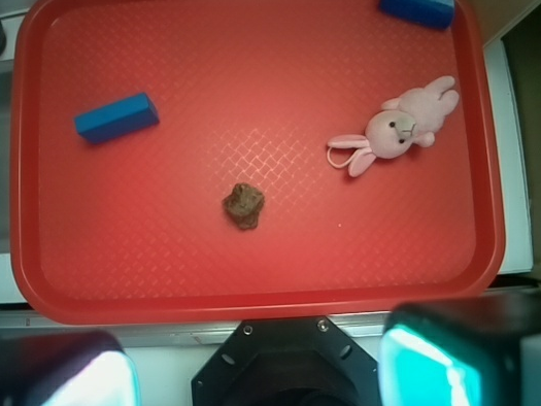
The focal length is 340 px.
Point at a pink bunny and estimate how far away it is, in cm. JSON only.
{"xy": [409, 120], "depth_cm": 25.8}
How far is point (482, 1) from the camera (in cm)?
27.2
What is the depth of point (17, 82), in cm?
27.4
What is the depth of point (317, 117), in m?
0.290
